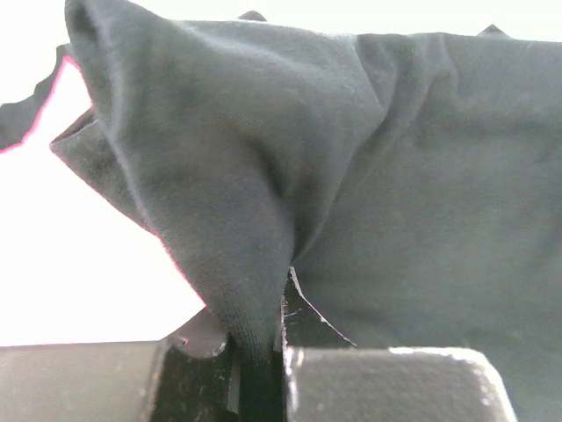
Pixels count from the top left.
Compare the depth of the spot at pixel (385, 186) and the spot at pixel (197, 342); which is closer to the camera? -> The spot at pixel (197, 342) is nearer the lens.
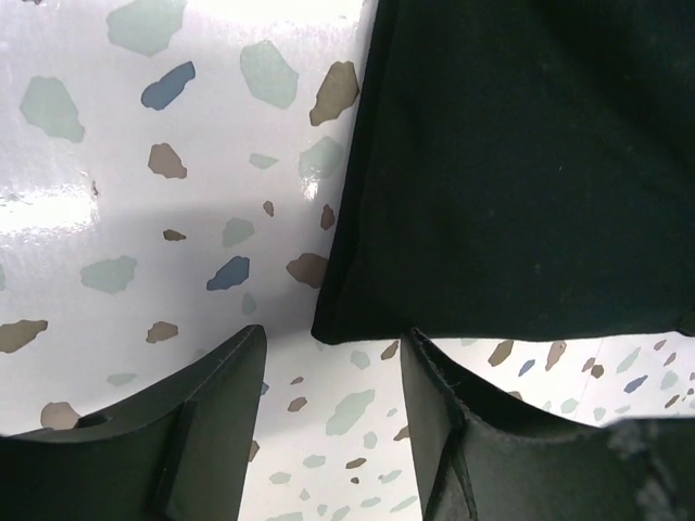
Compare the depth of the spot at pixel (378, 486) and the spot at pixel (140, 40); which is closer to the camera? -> The spot at pixel (140, 40) is nearer the lens.
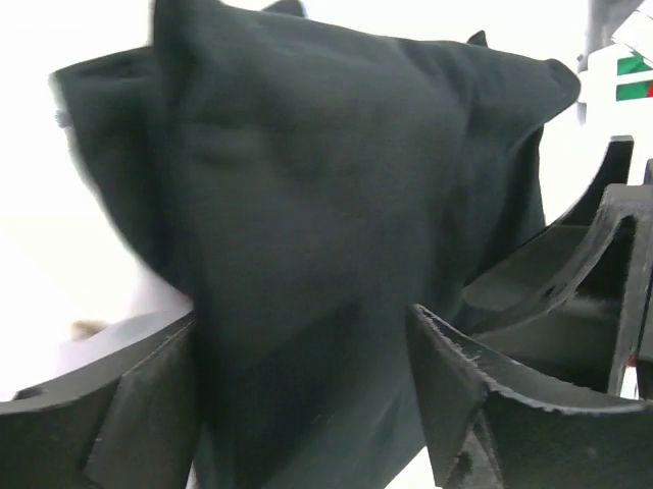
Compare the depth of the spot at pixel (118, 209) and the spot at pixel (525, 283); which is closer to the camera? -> The spot at pixel (118, 209) is nearer the lens.
